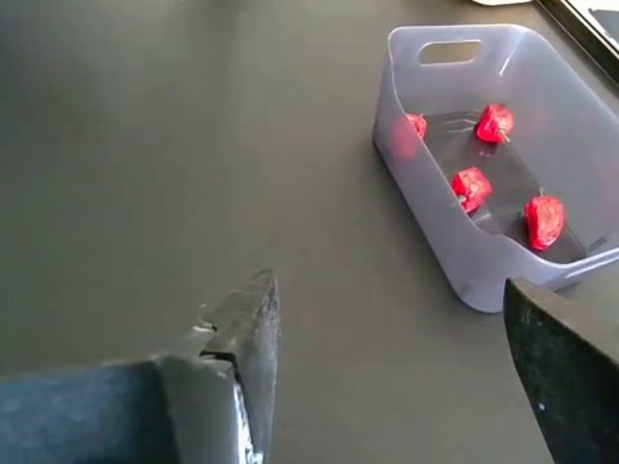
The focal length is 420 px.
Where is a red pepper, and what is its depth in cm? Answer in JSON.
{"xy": [544, 206], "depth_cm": 31.0}
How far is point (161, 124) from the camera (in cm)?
30.5
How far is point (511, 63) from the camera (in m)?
0.352
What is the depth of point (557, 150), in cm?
33.9
